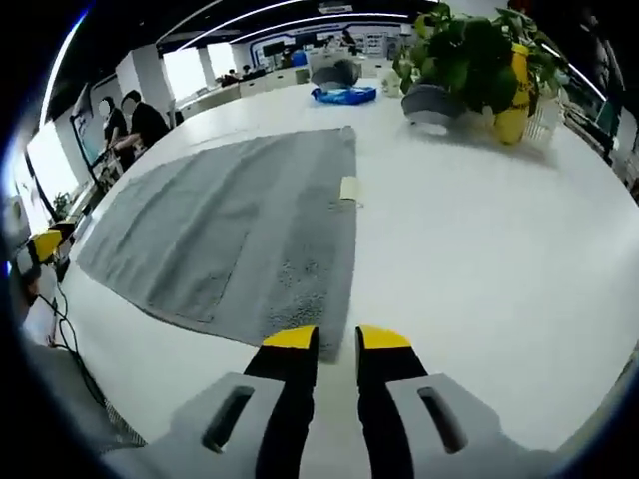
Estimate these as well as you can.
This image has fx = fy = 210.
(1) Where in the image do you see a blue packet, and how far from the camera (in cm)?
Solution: 345,95, 43.7 cm
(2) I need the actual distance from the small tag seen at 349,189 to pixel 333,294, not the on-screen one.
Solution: 11.8 cm or so.
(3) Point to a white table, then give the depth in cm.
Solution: 479,229, 16.2 cm
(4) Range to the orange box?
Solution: I can't see the orange box here.
